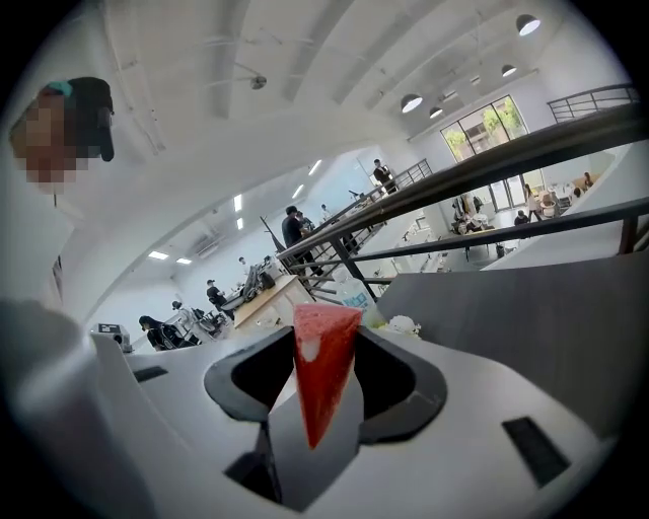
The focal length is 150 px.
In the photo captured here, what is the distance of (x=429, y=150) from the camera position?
16.190 feet

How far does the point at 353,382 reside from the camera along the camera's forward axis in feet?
0.938

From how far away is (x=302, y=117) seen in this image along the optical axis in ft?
8.931

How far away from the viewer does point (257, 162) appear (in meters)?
2.270

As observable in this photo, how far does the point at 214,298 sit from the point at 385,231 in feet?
16.775

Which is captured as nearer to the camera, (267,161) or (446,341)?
(446,341)

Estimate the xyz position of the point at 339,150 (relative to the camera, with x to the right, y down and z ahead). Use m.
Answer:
(0.355, -2.484, 3.219)

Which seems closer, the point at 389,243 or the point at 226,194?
the point at 226,194

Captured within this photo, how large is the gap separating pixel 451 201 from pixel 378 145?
4.178 meters

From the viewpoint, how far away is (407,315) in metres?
0.366

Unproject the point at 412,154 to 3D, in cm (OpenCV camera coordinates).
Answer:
(360.9, -414.4, 514.0)

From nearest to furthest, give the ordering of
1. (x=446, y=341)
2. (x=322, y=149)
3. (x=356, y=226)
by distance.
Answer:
(x=446, y=341)
(x=356, y=226)
(x=322, y=149)

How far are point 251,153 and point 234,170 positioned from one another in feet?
1.513

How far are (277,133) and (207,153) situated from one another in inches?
53.55

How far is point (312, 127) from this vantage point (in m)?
2.855

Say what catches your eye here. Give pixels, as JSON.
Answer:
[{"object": "watermelon slice", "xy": [322, 364]}]

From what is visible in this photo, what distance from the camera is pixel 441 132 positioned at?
4266 millimetres

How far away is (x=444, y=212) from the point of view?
19.536 feet
